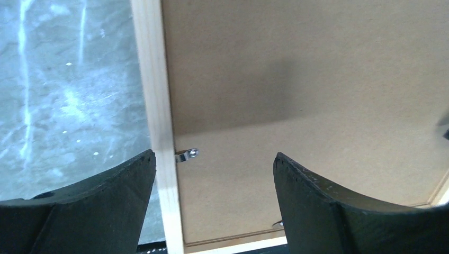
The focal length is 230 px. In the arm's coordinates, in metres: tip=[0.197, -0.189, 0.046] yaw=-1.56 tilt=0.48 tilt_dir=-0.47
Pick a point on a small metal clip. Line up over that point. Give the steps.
Small metal clip: at (187, 155)
Going straight down, the gripper lands at: (205, 128)
Error right in the picture ≈ -0.015 m
Error up in the picture ≈ -0.023 m
Picture right, in the arm's axes = (cos(yaw), sin(yaw)) = (cos(-1.56), sin(-1.56)) = (0.011, -1.000)
Picture up, in the arm's axes = (-sin(yaw), cos(yaw)) = (1.000, 0.011)
Move = error right · picture right + error up · picture up = -0.015 · (0.011, -1.000) + (-0.023) · (1.000, 0.011) = (-0.023, 0.015) m
Target = tip + move = (0.197, -0.189) + (-0.023, 0.015) = (0.174, -0.174) m
Length of the move = √((-0.023)² + 0.015²) = 0.027 m
Lined up before the move (within 0.02 m)? 0.027 ≥ 0.02, so no
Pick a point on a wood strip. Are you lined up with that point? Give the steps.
Wood strip: at (147, 10)
Going straight down, the gripper lands at: (205, 128)
Error right in the picture ≈ -0.032 m
Error up in the picture ≈ 0.084 m
Picture right, in the arm's axes = (cos(yaw), sin(yaw)) = (cos(-1.56), sin(-1.56)) = (0.011, -1.000)
Picture up, in the arm's axes = (-sin(yaw), cos(yaw)) = (1.000, 0.011)
Move = error right · picture right + error up · picture up = -0.032 · (0.011, -1.000) + 0.084 · (1.000, 0.011) = (0.084, 0.033) m
Target = tip + move = (0.197, -0.189) + (0.084, 0.033) = (0.281, -0.156) m
Length of the move = √(0.084² + 0.033²) = 0.090 m
Lined up (within 0.02 m)? 0.090 ≥ 0.02, so no
